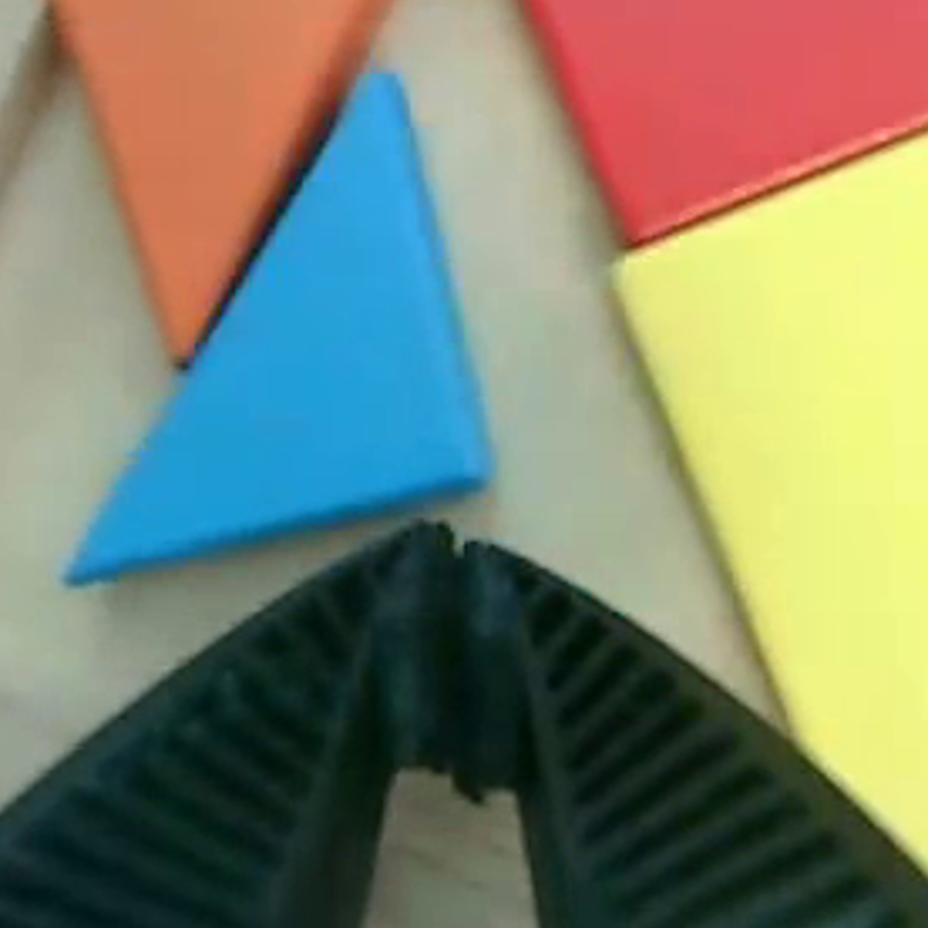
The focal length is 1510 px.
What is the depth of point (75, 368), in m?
0.13
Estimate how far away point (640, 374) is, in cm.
12.5
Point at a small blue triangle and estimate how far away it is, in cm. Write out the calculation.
Position in the image: (327, 405)
Opposite edges: (218, 321), (483, 481)
Apparent size = √((483 - 218)² + (481 - 321)²) = 310 px
Actual size ≈ 2.5 cm
Depth = focal length × actual size / apparent size = 1510 × 2.5 / 310 = 12.2 cm
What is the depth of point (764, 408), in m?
0.12
